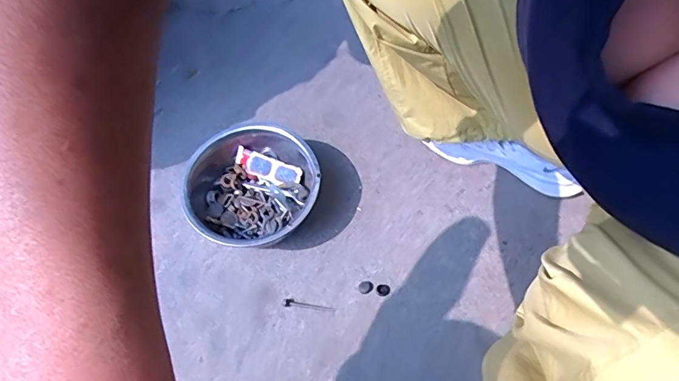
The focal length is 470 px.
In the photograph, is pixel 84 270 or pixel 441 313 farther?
pixel 441 313

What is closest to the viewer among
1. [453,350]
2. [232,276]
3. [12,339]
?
[12,339]

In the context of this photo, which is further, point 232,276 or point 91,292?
point 232,276

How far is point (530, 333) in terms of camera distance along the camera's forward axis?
0.253 meters

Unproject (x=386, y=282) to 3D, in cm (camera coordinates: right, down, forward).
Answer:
(6.4, 12.5, 63.3)

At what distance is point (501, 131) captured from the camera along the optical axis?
599 millimetres

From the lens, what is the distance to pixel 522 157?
2.093ft

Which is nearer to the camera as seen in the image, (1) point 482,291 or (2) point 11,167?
(2) point 11,167

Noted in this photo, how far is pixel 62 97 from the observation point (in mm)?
125

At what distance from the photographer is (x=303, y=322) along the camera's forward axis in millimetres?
608

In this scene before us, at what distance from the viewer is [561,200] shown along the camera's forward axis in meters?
0.677

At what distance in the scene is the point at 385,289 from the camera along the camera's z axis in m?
0.628

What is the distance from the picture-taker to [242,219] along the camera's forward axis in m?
0.664

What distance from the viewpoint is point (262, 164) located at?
0.682 meters

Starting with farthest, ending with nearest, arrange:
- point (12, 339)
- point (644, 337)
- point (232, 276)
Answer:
point (232, 276), point (644, 337), point (12, 339)

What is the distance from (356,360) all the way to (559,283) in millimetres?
404

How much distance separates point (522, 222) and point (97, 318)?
0.635 meters

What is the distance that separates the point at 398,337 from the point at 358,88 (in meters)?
0.423

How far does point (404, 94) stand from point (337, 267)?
0.252m

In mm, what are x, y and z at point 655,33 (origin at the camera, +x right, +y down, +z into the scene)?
(151, -75, 223)

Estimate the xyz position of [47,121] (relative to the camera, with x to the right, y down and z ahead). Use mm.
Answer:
(-76, -18, 122)

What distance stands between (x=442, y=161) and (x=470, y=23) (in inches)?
12.94

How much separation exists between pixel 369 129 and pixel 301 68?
18.2 cm
